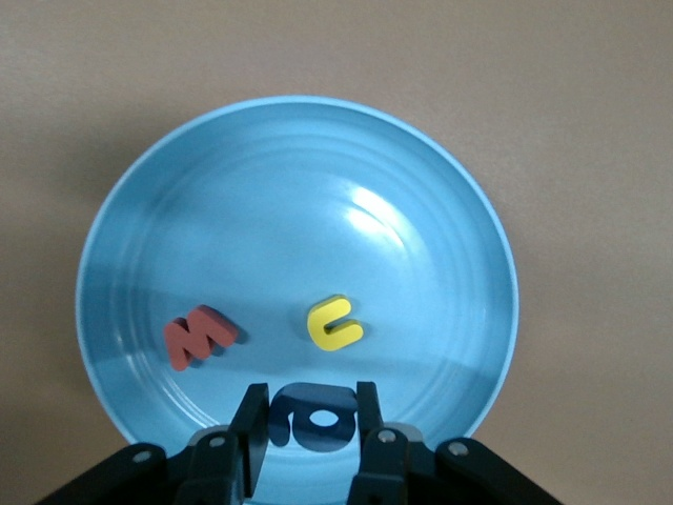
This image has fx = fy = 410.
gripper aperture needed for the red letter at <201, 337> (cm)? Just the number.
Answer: 2.3
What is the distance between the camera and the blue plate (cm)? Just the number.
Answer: 19.2
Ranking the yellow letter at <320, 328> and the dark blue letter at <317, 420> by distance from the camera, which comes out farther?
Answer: yellow letter
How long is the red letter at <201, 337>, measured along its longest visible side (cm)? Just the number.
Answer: 3.2
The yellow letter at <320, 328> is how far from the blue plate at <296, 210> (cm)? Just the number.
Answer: 5.7
